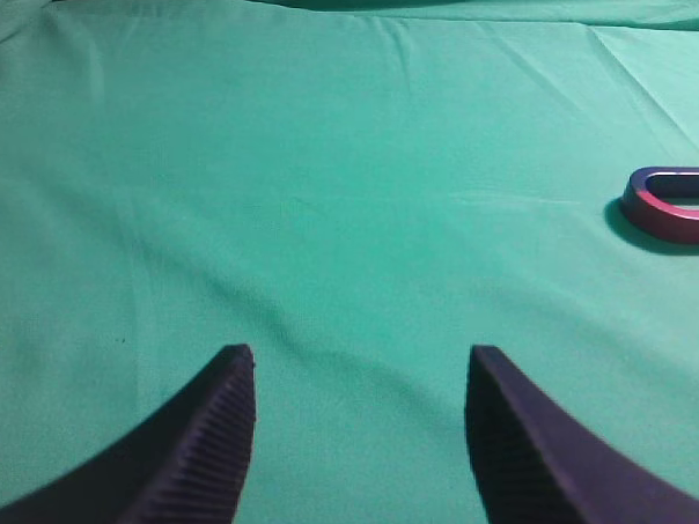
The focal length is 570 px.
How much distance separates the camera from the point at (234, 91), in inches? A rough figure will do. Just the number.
17
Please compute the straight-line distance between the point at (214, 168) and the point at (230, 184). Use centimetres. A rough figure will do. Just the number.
2
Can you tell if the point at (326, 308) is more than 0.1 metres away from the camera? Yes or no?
Yes
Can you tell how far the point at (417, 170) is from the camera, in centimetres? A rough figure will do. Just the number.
36
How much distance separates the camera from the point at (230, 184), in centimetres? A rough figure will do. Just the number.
34
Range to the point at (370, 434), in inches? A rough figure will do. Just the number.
9
